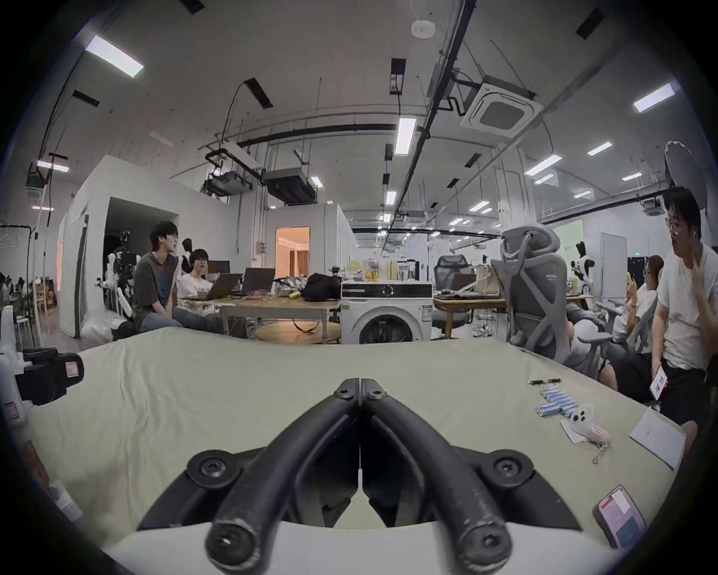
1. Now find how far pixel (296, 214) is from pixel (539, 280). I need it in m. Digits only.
6.50
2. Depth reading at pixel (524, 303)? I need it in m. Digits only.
0.84
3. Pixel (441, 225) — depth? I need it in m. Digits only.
8.47
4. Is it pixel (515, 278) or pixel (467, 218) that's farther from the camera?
pixel (467, 218)
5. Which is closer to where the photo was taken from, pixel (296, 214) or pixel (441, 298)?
pixel (441, 298)
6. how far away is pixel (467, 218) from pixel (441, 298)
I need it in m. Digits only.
8.10
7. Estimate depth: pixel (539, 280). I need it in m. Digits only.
0.71
